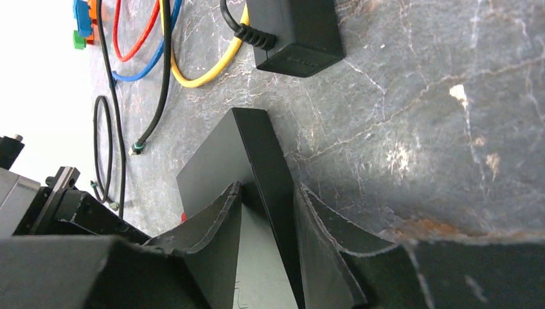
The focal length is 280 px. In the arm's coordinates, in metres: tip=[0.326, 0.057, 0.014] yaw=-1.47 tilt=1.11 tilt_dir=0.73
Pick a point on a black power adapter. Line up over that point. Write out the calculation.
Black power adapter: pixel (299, 20)
Going straight down, the gripper lands at: (269, 187)
Gap right in the picture ≈ 0.035 m
Gap up in the picture ≈ 0.073 m
Picture right, in the arm's axes = (cos(yaw), sin(yaw)) = (cos(-1.47), sin(-1.47)) = (0.101, -0.995)
Picture up, in the arm's axes = (-sin(yaw), cos(yaw)) = (0.995, 0.101)
Move = gap right × picture right + gap up × picture up = 0.035 × (0.101, -0.995) + 0.073 × (0.995, 0.101) = (0.076, -0.027) m
New position = tip + move = (0.326, 0.057) + (0.076, -0.027) = (0.402, 0.030) m
Distance to move = √(0.076² + (-0.027)²) = 0.081 m
Lined up before the move (within 0.02 m)? 0.081 ≥ 0.02, so no
